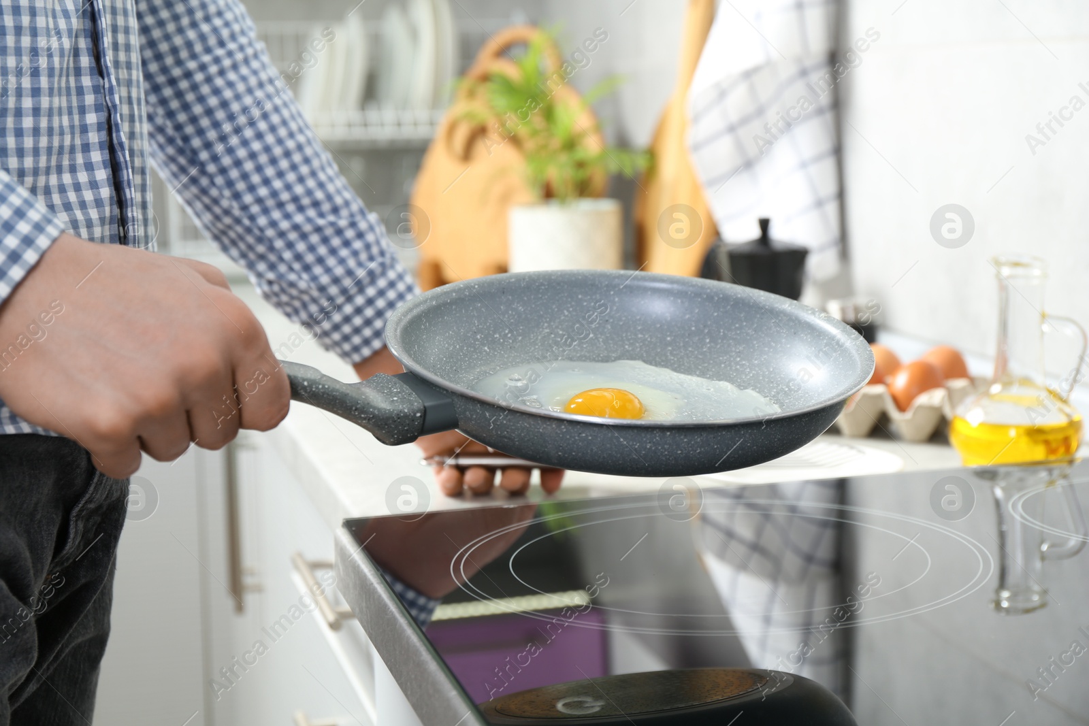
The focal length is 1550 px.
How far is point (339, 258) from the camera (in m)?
0.996
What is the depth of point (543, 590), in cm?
83.0
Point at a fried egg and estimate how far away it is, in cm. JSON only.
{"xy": [621, 391], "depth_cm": 80.2}
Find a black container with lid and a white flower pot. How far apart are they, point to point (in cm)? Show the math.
Black container with lid: at (768, 263), depth: about 131.1 cm
White flower pot: at (565, 235), depth: about 171.5 cm
Difference in the image plane: about 17.6 cm
Depth difference = 171.5 - 131.1 = 40.4 cm
Straight-line distance = sqrt(difference in the image plane^2 + depth difference^2) = sqrt(17.6^2 + 40.4^2) = 44.1 cm
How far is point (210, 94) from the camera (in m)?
0.953
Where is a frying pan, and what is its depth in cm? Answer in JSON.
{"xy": [602, 331], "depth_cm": 87.3}
